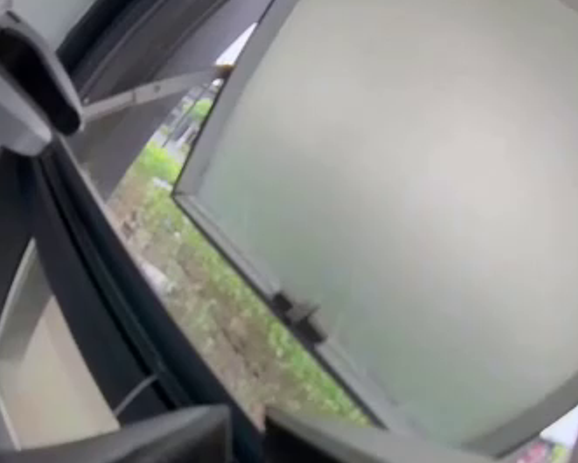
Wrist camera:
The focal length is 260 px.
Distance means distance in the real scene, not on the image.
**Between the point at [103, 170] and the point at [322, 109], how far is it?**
442 mm

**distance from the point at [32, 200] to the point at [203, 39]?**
Looks like 403 mm.

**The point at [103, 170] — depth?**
It's 469 mm away.

